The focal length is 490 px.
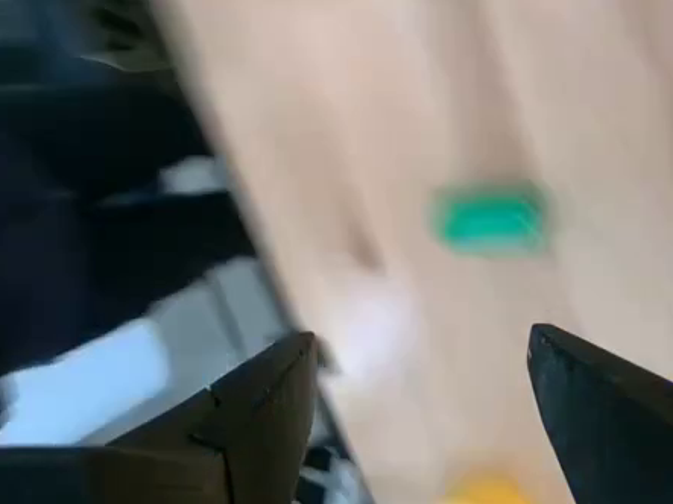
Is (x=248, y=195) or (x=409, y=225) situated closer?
(x=409, y=225)

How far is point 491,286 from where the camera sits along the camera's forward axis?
0.21 m

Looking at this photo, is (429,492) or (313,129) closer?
(313,129)

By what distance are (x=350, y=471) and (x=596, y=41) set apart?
11.76 inches

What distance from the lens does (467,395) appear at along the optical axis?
24.1 cm

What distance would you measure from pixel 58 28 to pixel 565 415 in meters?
0.31

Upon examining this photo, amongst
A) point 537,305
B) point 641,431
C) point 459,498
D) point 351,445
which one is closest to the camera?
point 641,431

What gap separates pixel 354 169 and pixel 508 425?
14.5 centimetres

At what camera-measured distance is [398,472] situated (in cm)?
30.3

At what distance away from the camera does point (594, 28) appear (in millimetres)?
150

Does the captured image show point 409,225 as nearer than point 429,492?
Yes

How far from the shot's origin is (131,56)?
0.911 feet

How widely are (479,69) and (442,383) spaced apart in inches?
6.02

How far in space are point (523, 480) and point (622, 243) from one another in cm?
13.6

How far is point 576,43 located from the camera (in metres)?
0.15

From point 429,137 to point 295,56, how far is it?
8.2 cm

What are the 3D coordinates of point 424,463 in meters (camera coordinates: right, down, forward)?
(0.052, 0.125, 0.284)

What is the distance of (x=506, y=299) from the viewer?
206 mm

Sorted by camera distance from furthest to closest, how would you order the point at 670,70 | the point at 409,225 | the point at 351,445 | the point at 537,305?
the point at 351,445 > the point at 409,225 > the point at 537,305 > the point at 670,70

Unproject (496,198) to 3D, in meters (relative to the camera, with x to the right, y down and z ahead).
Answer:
(0.061, -0.020, 0.183)

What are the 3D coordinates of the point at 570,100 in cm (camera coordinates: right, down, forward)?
(8.0, -5.1, 16.2)

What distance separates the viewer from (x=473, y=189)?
0.654ft

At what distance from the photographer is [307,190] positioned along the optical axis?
10.57 inches
